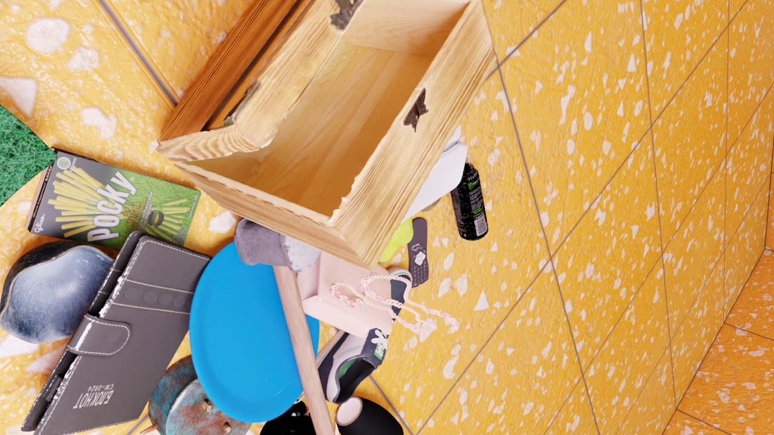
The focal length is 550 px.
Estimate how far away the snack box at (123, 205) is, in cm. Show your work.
Endpoints: (37, 188), (188, 233)
Physical size ≈ 16.2 cm
Size in the image = √((188 − 37)² + (233 − 188)²) = 158 px
Distance = focal length × physical size ÷ size in the image = 550 × 16.2 ÷ 158 = 56.4 cm
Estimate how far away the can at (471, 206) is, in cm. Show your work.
Endpoints: (465, 163), (479, 239)
Physical size ≈ 13.2 cm
Size in the image = √((479 − 465)² + (239 − 163)²) = 77 px
Distance = focal length × physical size ÷ size in the image = 550 × 13.2 ÷ 77 = 94.3 cm
